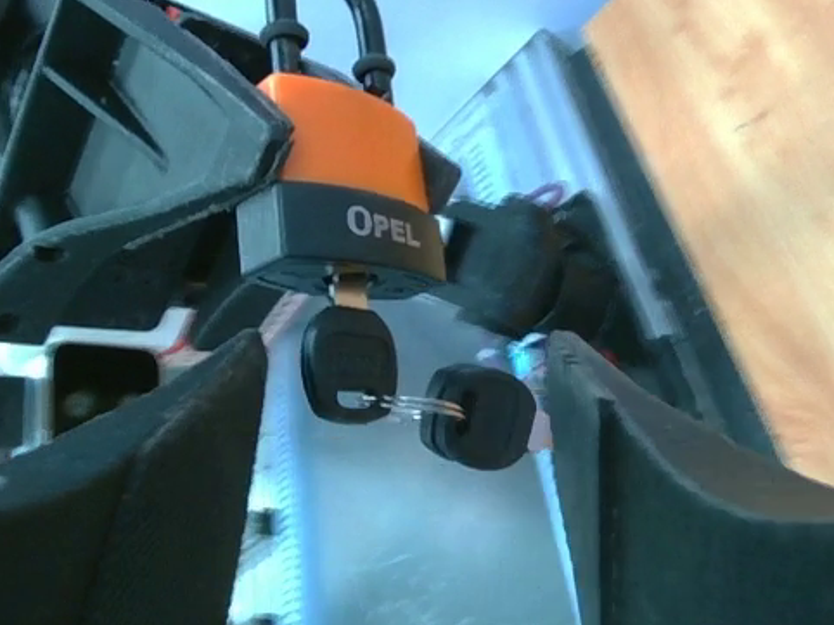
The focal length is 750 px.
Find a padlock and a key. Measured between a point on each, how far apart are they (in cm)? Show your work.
Padlock: pixel (338, 161), depth ≈ 14.9 cm
Key: pixel (346, 360), depth ≈ 14.6 cm
Gap in the image plane ≈ 3.9 cm
Depth gap = 14.9 − 14.6 = 0.3 cm
Total distance = √(gap in the image plane² + depth gap²) = √(3.9² + 0.3²) = 3.9 cm
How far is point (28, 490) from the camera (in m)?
0.070
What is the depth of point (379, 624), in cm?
62.2
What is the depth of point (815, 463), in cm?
40.0
